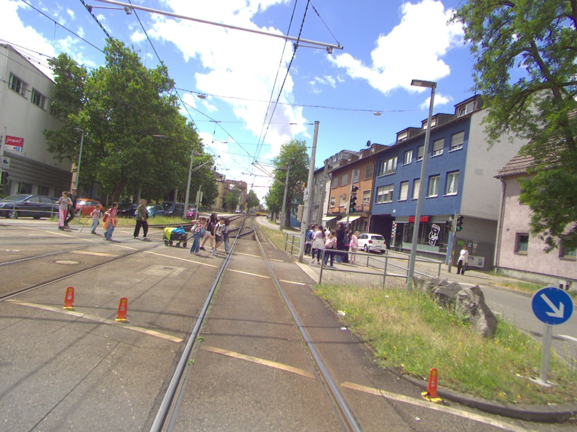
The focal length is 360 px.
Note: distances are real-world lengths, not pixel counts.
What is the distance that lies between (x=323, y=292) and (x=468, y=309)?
3.11 m

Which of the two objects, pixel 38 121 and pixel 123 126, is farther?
pixel 123 126

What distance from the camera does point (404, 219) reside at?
105 feet

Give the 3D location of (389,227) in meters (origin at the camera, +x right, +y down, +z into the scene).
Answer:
(11.04, 1.21, 38.81)

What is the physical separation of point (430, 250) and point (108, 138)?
34.4m

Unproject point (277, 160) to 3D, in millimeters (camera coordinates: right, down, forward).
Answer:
(-2048, -9815, 65098)

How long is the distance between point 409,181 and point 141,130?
90.2 feet

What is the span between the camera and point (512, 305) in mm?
10097

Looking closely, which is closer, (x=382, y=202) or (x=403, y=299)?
(x=403, y=299)

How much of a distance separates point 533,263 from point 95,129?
141ft

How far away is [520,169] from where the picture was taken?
65.2ft

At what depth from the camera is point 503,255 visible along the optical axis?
2031cm

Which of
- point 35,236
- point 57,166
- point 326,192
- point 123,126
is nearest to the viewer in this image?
point 35,236

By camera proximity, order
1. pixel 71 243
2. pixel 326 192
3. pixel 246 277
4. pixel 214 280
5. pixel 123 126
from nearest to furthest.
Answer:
1. pixel 214 280
2. pixel 246 277
3. pixel 71 243
4. pixel 123 126
5. pixel 326 192

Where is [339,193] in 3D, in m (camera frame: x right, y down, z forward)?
(7.08, -2.96, 49.69)

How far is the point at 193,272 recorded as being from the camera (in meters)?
9.01

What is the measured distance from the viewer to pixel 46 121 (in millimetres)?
37260

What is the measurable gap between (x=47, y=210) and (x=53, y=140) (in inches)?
683

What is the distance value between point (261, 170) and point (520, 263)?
25079 mm

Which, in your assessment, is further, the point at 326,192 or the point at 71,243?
the point at 326,192

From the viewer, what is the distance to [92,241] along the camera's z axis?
512 inches

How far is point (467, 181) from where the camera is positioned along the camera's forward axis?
24.2 meters

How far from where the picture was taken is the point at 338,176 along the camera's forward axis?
5070cm
